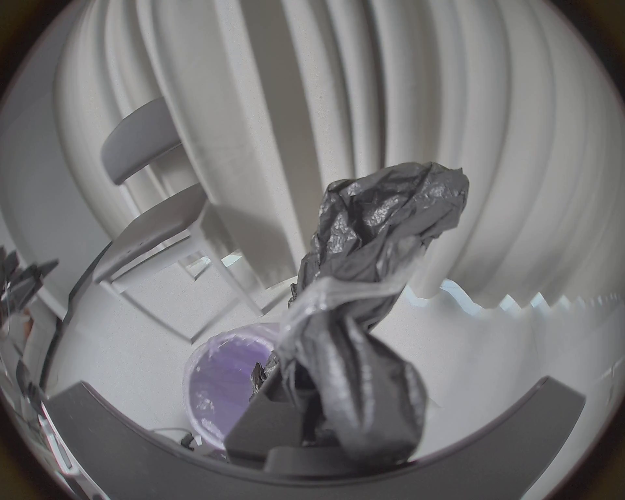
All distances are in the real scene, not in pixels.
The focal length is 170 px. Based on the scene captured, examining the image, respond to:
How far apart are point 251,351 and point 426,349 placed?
1.611ft

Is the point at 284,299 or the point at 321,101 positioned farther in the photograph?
the point at 284,299

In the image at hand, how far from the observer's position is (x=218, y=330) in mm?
568

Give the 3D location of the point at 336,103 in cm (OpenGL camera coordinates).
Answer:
(3.2, 19.3, -17.8)

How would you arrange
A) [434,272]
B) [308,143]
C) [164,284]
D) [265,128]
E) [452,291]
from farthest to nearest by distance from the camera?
1. [164,284]
2. [452,291]
3. [434,272]
4. [308,143]
5. [265,128]

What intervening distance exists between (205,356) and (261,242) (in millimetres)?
353

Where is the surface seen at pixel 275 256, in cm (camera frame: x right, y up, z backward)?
(-12.8, -2.4, -57.9)

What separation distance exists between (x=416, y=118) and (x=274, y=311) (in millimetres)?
657

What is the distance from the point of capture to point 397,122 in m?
0.175

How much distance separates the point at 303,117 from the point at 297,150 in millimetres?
66

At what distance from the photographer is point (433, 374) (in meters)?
0.346

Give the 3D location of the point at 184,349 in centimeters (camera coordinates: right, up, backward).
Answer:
(-51.4, -39.7, -51.5)

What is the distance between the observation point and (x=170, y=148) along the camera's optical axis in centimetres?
43.5

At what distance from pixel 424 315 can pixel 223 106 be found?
2.656 feet

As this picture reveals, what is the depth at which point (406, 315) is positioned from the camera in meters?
0.497

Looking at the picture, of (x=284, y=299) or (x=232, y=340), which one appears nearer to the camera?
(x=232, y=340)

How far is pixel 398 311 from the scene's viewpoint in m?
0.514

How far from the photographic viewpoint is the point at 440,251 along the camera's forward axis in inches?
14.17

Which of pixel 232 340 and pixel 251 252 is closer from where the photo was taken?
pixel 232 340

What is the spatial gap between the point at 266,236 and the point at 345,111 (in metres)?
0.406

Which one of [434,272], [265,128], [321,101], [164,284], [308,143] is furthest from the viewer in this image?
[164,284]

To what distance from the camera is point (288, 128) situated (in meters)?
0.258

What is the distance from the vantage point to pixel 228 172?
366 mm
